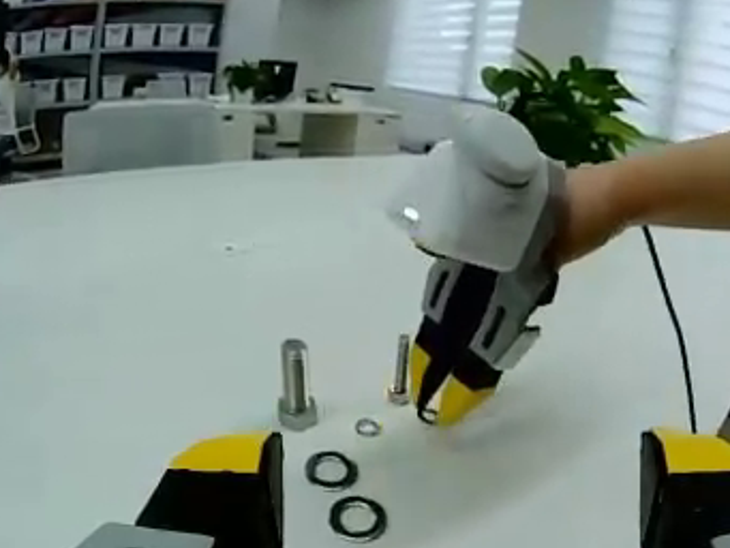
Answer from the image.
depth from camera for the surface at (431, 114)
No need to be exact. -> Approximately 318 cm
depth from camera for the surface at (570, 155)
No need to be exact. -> Approximately 83 cm
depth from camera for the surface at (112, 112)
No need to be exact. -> Approximately 96 cm
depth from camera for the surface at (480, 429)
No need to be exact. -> Approximately 33 cm
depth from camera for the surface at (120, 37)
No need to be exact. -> Approximately 299 cm
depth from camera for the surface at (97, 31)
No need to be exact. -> Approximately 284 cm
